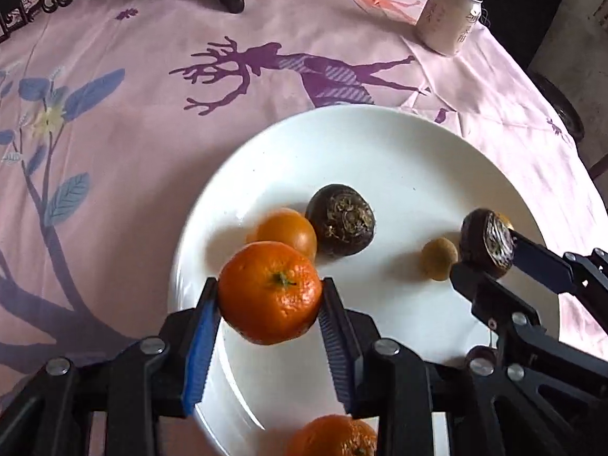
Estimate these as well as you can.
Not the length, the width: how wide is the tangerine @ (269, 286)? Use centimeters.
Roughly 3.6 cm

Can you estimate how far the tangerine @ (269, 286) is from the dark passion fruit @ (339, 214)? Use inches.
Roughly 3.1 in

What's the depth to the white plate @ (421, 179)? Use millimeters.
Roughly 215 mm

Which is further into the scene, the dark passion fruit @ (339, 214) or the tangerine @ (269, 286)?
The dark passion fruit

